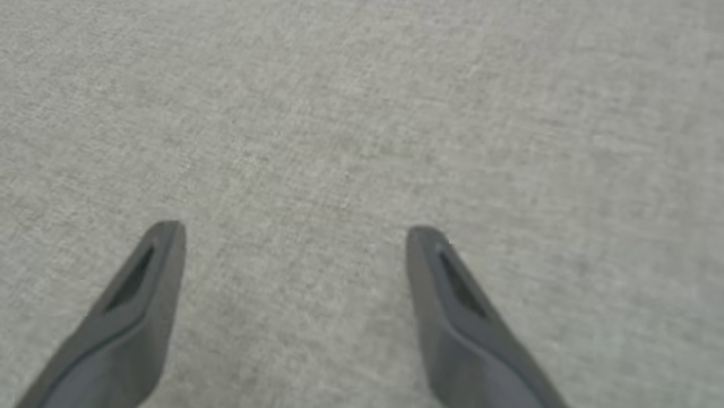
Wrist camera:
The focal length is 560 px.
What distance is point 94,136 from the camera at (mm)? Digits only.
152
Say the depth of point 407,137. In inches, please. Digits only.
5.4
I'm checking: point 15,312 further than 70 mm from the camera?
yes
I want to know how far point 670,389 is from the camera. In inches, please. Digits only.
3.6
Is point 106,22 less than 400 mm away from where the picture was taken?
yes
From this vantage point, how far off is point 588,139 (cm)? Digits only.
13.0
